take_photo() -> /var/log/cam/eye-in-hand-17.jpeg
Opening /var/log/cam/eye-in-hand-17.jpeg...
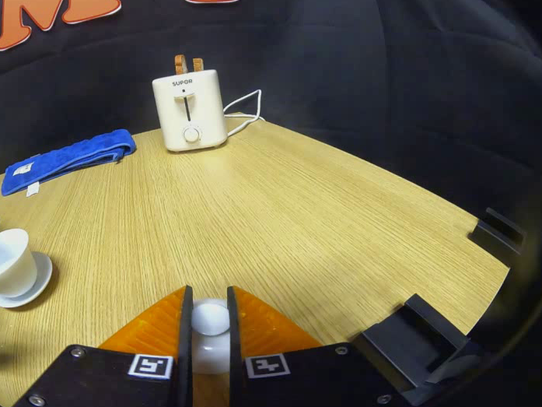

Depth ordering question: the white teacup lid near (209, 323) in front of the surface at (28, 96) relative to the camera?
yes
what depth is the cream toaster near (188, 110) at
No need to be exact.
397 mm
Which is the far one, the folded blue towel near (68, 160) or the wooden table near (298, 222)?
the folded blue towel
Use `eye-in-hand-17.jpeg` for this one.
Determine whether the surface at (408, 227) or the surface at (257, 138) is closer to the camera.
the surface at (408, 227)
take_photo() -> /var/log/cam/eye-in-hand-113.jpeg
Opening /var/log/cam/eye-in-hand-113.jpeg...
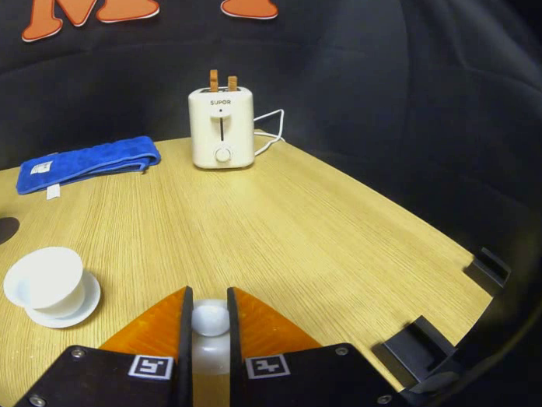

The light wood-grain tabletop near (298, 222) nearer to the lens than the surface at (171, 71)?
yes
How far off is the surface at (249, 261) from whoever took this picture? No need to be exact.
255 mm
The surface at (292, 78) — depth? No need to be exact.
698 mm
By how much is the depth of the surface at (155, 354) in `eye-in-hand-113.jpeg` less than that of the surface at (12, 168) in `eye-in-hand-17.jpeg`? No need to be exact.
281 mm
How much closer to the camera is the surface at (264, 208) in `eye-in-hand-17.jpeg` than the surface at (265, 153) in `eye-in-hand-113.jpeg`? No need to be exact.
317 mm
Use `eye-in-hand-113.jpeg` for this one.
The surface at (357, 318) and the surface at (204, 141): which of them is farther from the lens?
the surface at (204, 141)
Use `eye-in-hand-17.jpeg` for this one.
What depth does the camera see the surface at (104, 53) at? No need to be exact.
403 mm
